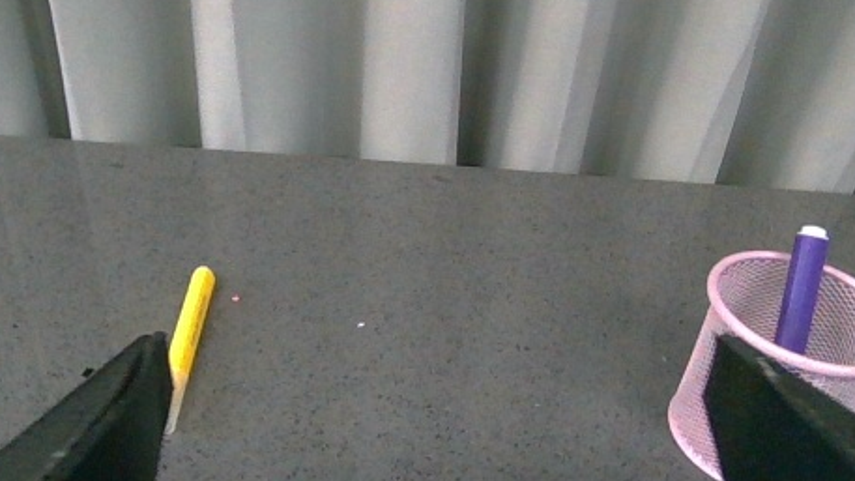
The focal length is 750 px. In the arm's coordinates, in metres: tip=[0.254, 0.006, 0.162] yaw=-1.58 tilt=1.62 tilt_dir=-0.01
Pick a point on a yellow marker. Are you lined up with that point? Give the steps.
Yellow marker: pixel (189, 322)
Where the gripper would land if lowered straight down: below the picture
Error right in the picture ≈ -0.109 m
Error up in the picture ≈ 0.296 m
Picture right, in the arm's axes = (cos(yaw), sin(yaw)) = (cos(-1.58), sin(-1.58)) = (-0.009, -1.000)
Picture up, in the arm's axes = (-sin(yaw), cos(yaw)) = (1.000, -0.009)
Move = error right * picture right + error up * picture up = -0.109 * (-0.009, -1.000) + 0.296 * (1.000, -0.009) = (0.297, 0.106) m
Goal = tip + move = (0.254, 0.006) + (0.297, 0.106) = (0.551, 0.112) m
Distance to move = sqrt(0.297^2 + 0.106^2) = 0.315 m
Lined up (within 0.02 m)? 0.315 >= 0.02, so no
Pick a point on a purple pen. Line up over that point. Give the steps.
Purple pen: pixel (809, 251)
Where the gripper would land if lowered straight down: below the picture
Error right in the picture ≈ 0.222 m
Error up in the picture ≈ 0.243 m
Picture right, in the arm's axes = (cos(yaw), sin(yaw)) = (cos(-1.58), sin(-1.58)) = (-0.009, -1.000)
Picture up, in the arm's axes = (-sin(yaw), cos(yaw)) = (1.000, -0.009)
Move = error right * picture right + error up * picture up = 0.222 * (-0.009, -1.000) + 0.243 * (1.000, -0.009) = (0.241, -0.224) m
Goal = tip + move = (0.254, 0.006) + (0.241, -0.224) = (0.495, -0.218) m
Distance to move = sqrt(0.241^2 + (-0.224)^2) = 0.329 m
Lined up to begin with (within 0.02 m)? 0.329 >= 0.02, so no
